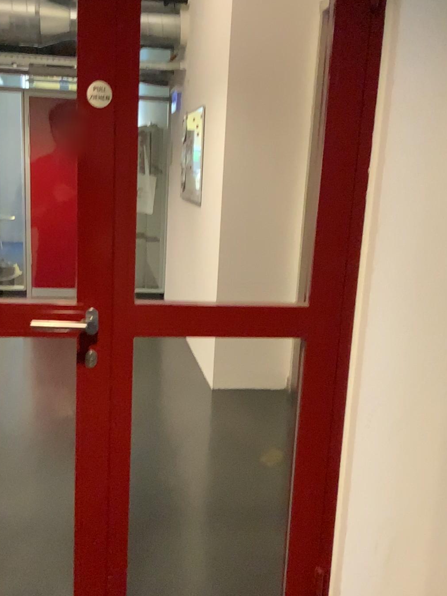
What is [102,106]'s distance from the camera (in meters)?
1.72

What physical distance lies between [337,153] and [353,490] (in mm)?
937

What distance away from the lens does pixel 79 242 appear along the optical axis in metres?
1.79

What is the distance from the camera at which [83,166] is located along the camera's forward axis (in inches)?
69.3

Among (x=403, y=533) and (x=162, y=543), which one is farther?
(x=162, y=543)

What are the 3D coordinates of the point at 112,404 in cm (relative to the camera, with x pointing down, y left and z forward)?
(29, 30, 187)

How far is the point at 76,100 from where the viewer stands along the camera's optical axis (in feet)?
5.65

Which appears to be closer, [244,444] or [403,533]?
[403,533]

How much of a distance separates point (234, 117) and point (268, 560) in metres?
2.82

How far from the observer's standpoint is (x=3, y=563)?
2.53 m

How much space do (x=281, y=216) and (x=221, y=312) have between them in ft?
8.90

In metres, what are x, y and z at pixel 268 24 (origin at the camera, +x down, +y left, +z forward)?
(-1.66, -0.27, 4.40)

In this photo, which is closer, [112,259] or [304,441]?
[112,259]

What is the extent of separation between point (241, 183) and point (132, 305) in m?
2.84

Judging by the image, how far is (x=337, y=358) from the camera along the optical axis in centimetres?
196

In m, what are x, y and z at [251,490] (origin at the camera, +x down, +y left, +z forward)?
(0.90, -0.13, 3.25)

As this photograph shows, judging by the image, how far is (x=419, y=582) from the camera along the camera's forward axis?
82.6 inches

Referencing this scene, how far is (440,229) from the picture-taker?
1897 millimetres

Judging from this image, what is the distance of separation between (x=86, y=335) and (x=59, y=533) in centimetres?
132

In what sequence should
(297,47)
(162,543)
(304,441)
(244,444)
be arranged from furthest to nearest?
(297,47) → (244,444) → (162,543) → (304,441)

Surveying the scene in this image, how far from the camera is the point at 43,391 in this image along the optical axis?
14.5 feet

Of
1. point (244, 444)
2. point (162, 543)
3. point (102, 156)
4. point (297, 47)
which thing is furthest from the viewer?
point (297, 47)

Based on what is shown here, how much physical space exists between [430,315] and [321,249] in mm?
349
